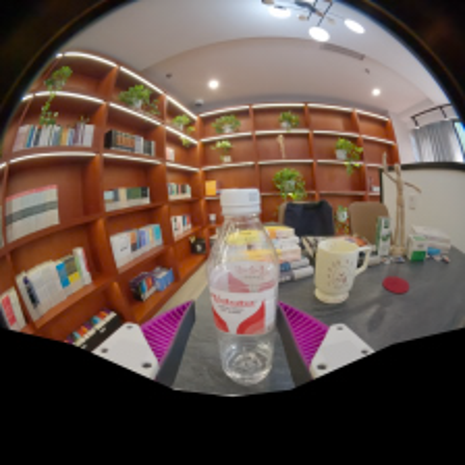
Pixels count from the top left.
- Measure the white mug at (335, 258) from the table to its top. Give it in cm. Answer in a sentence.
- As it sits, the white mug at (335, 258) is 11.2 centimeters tall.
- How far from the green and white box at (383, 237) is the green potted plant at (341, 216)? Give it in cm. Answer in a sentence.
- A string stretched from the green potted plant at (341, 216) to the green and white box at (383, 237) would measure 200.3 centimeters.
